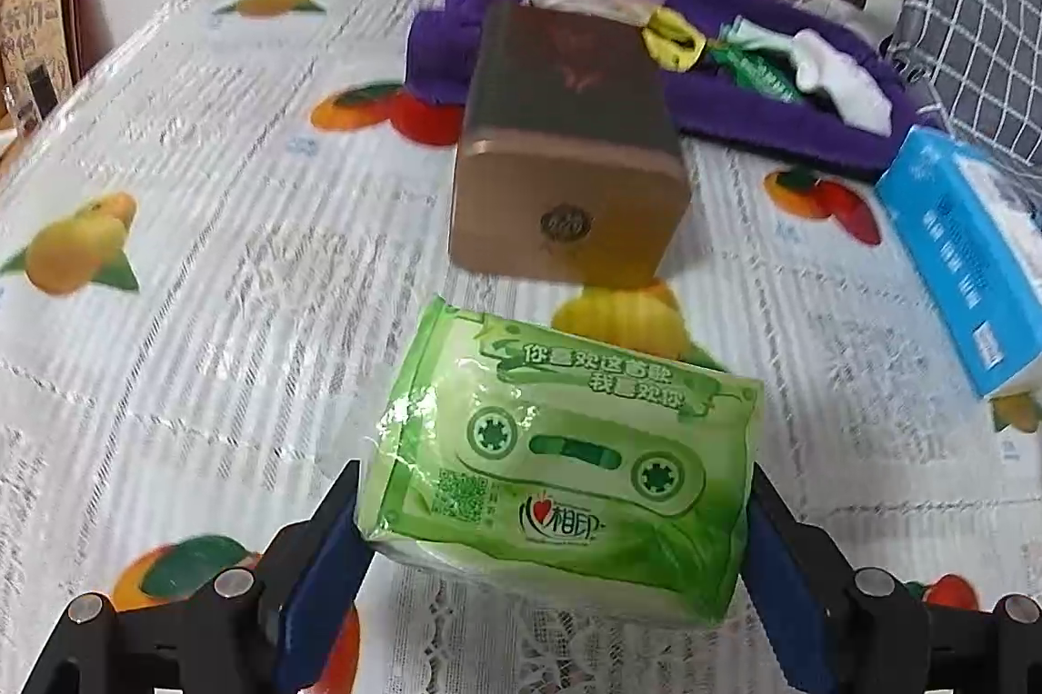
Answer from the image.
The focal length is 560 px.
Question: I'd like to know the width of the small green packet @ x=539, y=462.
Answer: Just about 4.9 cm.

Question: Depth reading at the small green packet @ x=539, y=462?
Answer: Around 9.9 cm.

